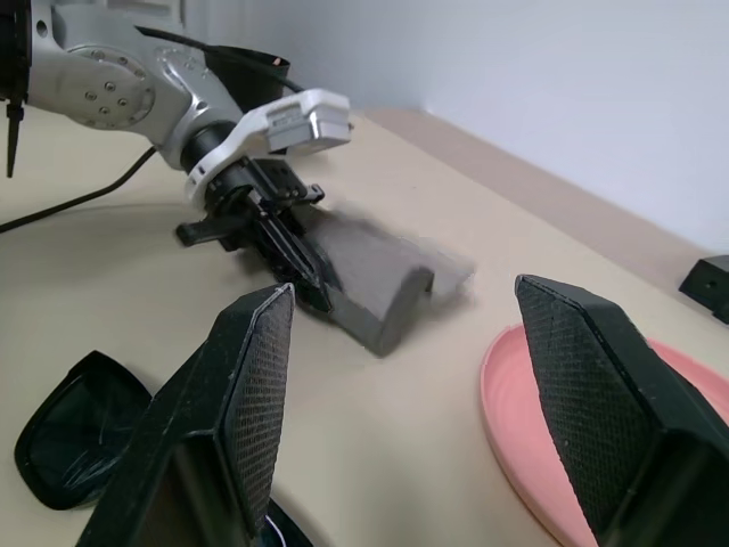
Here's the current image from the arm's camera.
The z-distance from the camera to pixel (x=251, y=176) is 0.296 m.
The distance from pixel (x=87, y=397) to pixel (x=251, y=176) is 0.161 m.
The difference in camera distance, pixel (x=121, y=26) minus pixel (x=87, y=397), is 0.059 m.
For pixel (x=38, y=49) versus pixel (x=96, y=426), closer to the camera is pixel (x=96, y=426).
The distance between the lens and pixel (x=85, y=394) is 0.205 m.
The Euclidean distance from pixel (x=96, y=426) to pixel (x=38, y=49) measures 0.196 m.
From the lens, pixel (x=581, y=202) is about 0.639 m away.
